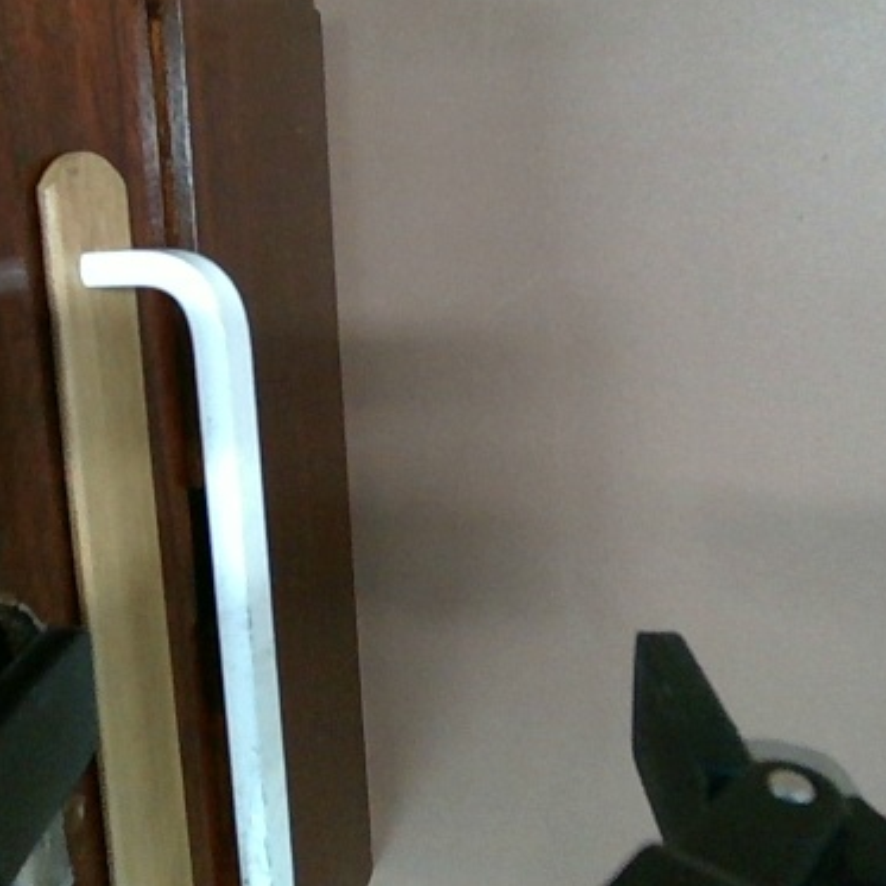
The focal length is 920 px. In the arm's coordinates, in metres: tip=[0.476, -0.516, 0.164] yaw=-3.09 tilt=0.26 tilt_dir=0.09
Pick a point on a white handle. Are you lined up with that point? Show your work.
White handle: pixel (184, 274)
Going straight down, the gripper lands at: (515, 457)
Offset right in the picture ≈ -0.041 m
Offset up in the picture ≈ 0.072 m
Picture right, in the arm's axes = (cos(yaw), sin(yaw)) = (cos(-3.09), sin(-3.09)) = (-0.999, -0.052)
Picture up, in the arm's axes = (-sin(yaw), cos(yaw)) = (0.052, -0.999)
Move = offset right * picture right + offset up * picture up = -0.041 * (-0.999, -0.052) + 0.072 * (0.052, -0.999) = (0.045, -0.070) m
Target = tip + move = (0.476, -0.516) + (0.045, -0.070) = (0.521, -0.586) m
Distance to move = sqrt(0.045^2 + (-0.070)^2) = 0.083 m
Lined up (within 0.02 m)? 0.083 >= 0.02, so no
